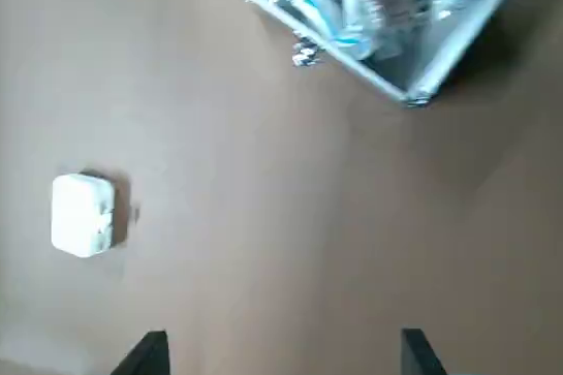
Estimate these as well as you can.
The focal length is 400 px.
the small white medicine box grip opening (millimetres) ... 79
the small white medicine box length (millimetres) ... 120
